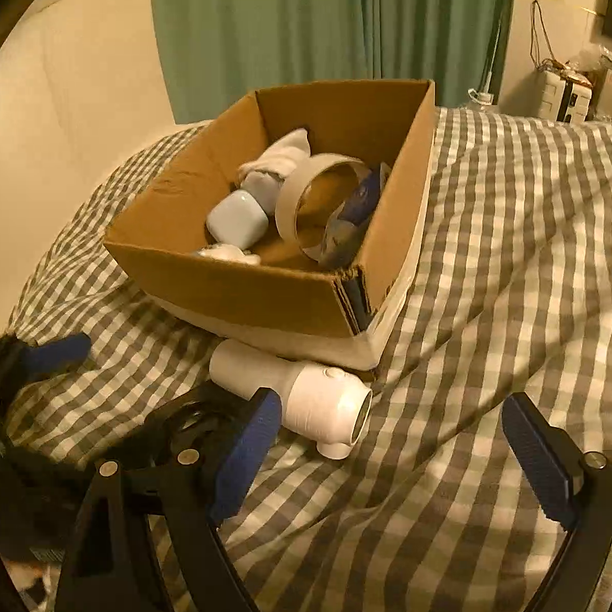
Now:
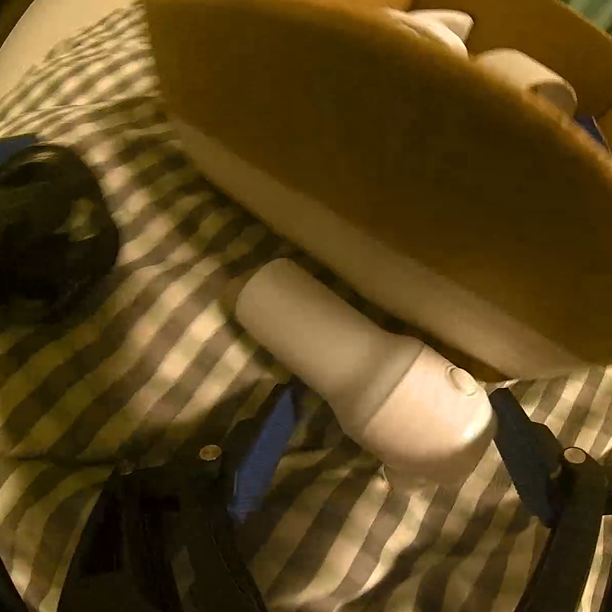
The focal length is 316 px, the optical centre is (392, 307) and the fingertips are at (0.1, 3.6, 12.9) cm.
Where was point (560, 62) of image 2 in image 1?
[376, 122]
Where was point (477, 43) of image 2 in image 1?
[317, 144]
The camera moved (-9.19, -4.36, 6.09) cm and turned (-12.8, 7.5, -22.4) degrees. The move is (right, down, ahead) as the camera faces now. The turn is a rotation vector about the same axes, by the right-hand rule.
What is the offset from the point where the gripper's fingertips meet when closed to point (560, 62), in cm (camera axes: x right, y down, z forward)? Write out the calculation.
In image 1: (376, 122)
Lens distortion: too large to triangulate
Depth by eye ~ 14.8 cm
Right of the camera ~ 11.9 cm
Down from the camera ~ -17.3 cm
Offset = (right, down, depth) - fingertips = (11.9, -17.3, 14.8) - (0.1, 3.6, 12.9) = (11.8, -20.9, 1.9) cm
Between the fingers? no
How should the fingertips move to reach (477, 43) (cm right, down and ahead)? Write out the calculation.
In image 1: (317, 144)
Lens distortion: too large to triangulate
Depth by eye ~ 17.0 cm
Right of the camera ~ 6.5 cm
Down from the camera ~ -20.0 cm
Offset = (right, down, depth) - fingertips = (6.5, -20.0, 17.0) - (0.1, 3.6, 12.9) = (6.4, -23.6, 4.1) cm
Between the fingers? no
